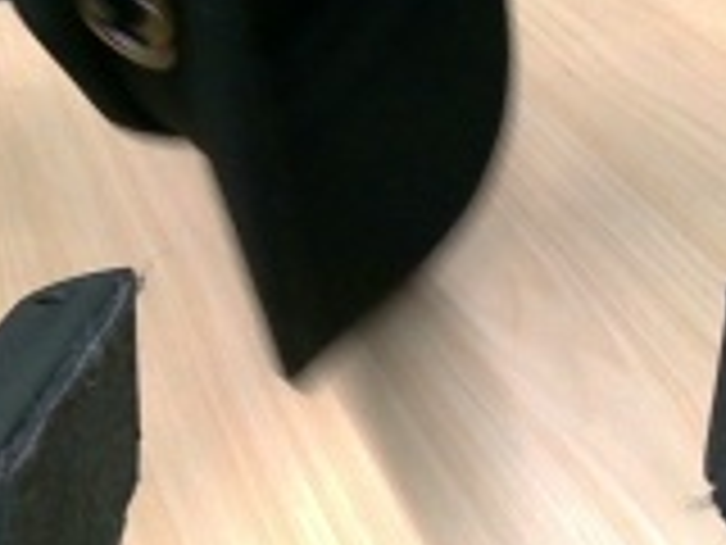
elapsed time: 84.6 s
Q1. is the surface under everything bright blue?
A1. no, it's a light wood-looking surface.

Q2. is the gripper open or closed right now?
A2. it's open, with its fingers spread wide apart.

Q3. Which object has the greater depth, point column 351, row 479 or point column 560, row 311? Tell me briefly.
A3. It's point column 560, row 311.

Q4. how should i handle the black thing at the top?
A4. grip it gently by an edge so you don't squash it out of shape.

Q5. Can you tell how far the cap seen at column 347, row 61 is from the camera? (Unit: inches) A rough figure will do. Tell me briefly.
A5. Maybe 8 inches.

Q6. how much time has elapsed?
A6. 84.6 seconds

